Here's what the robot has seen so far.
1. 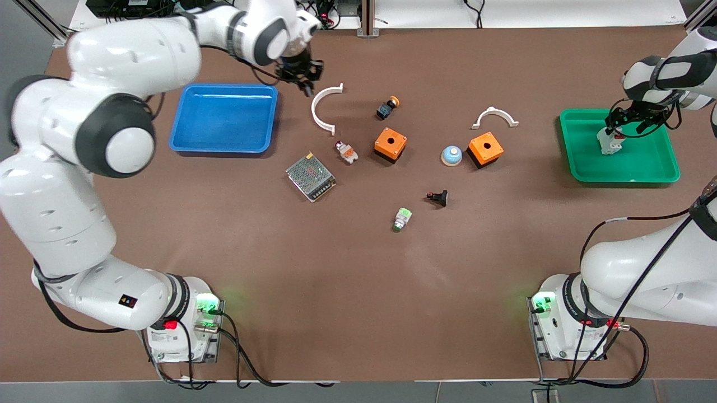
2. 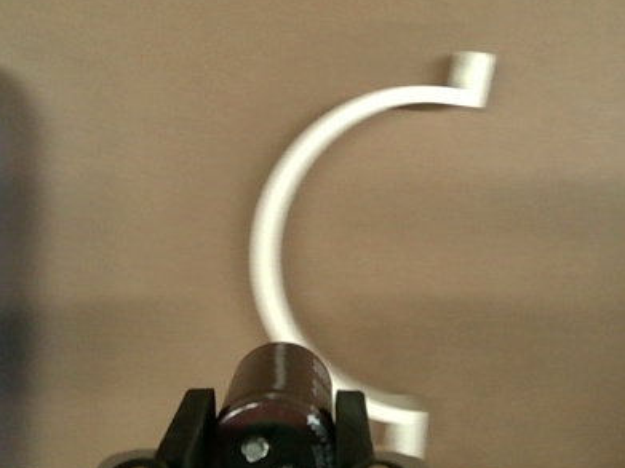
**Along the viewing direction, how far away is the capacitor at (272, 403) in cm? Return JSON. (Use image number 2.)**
{"answer_cm": 14.0}

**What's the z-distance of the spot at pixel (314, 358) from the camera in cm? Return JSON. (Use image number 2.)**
{"answer_cm": 17.4}

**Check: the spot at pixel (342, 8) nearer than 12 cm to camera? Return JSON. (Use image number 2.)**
{"answer": false}

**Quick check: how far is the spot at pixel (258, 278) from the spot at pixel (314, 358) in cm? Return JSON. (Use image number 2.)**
{"answer_cm": 11.2}

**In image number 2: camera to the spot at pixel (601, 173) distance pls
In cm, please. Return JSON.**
{"answer_cm": 30.9}

